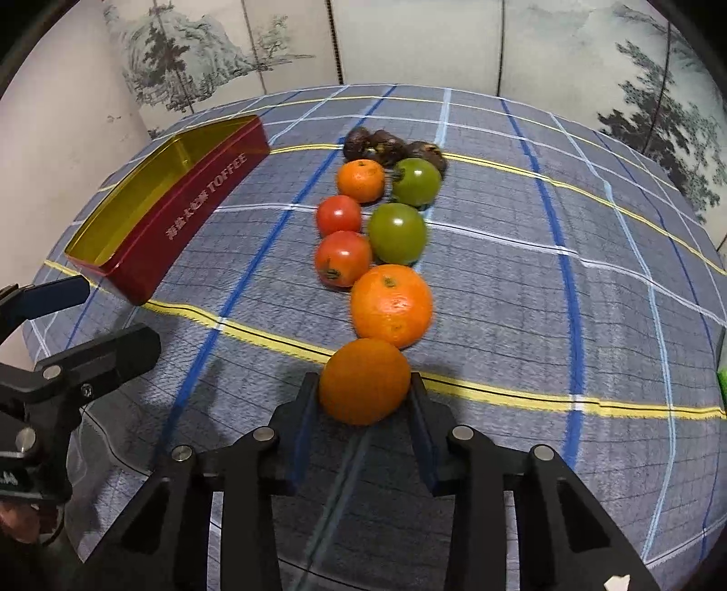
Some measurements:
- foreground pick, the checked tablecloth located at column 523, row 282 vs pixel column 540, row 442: Pixel column 540, row 442
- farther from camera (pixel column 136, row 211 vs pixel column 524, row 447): Pixel column 136, row 211
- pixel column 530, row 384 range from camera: 5 inches
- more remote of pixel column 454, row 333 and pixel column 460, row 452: Pixel column 454, row 333
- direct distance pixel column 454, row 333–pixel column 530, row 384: 2 inches
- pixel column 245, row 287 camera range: 7 inches
